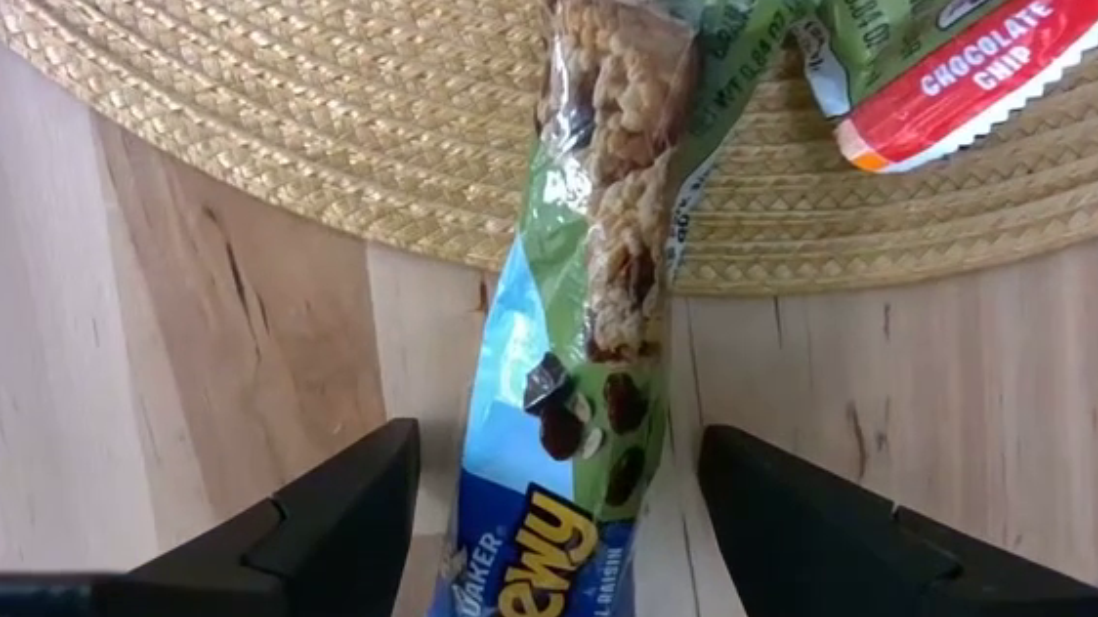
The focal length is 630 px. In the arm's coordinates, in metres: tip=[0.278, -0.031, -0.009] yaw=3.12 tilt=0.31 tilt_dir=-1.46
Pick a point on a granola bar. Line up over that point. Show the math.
Granola bar: pixel (573, 381)
Where the gripper would land: (577, 454)
Error right in the image ≈ -0.001 m
Error up in the image ≈ 0.015 m
Image right, in the arm's axes = (cos(yaw), sin(yaw)) = (cos(3.12), sin(3.12)) = (-1.000, 0.022)
Image up, in the arm's axes = (-sin(yaw), cos(yaw)) = (-0.022, -1.000)
Move = error right × image right + error up × image up = -0.001 × (-1.000, 0.022) + 0.015 × (-0.022, -1.000) = (0.001, -0.015) m
Goal = tip + move = (0.278, -0.031) + (0.001, -0.015) = (0.279, -0.046) m
Distance to move = √(0.001² + (-0.015)²) = 0.015 m
Lined up before moving (within 0.02 m)? 0.015 < 0.02, so yes
